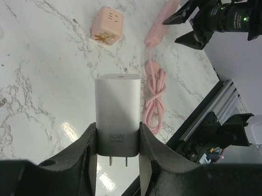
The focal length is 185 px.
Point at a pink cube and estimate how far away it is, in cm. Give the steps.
Location: (106, 24)
Edges: (102, 42), (114, 9)
Apparent size = sqrt((114 - 102)**2 + (42 - 9)**2) = 35 px
True size ~ 7.6 cm
Depth = focal length * true size / apparent size = 185 * 7.6 / 35 = 40.2 cm
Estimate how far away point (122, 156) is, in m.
0.132
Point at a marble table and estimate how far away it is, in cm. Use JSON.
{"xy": [39, 85], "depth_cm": 35.8}
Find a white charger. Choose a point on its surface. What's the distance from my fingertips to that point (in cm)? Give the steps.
Where the fingertips would meet: pixel (119, 128), depth ~ 14.9 cm
White charger: pixel (117, 104), depth ~ 12.3 cm
Forward = object depth - fingertip depth = 12.3 - 14.9 = -2.6 cm
Right of the fingertips ~ -0.1 cm
Down from the fingertips ~ -1.9 cm
Straight-line distance = sqrt(forward**2 + right**2 + down**2) = sqrt((-2.6)**2 + (-0.1)**2 + (-1.9)**2) = 3.2 cm
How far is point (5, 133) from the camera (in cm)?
31.7
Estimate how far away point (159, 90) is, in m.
0.464
